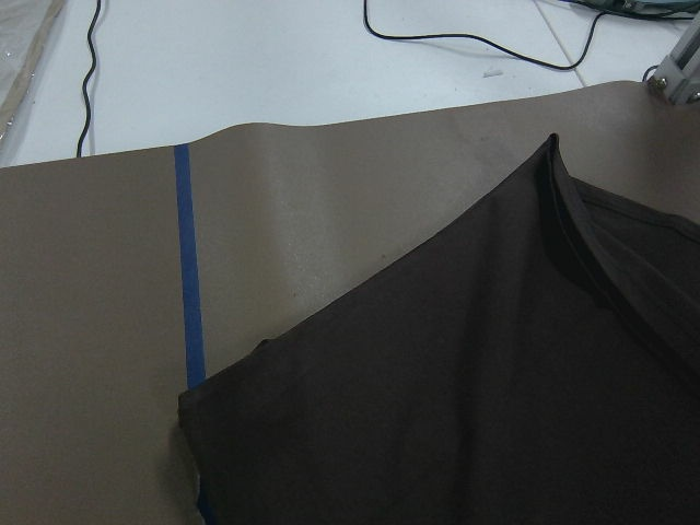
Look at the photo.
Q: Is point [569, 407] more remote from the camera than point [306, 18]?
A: no
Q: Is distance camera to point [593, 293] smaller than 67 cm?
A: yes
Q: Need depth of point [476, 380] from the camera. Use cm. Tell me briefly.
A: It's about 28.8 cm away.
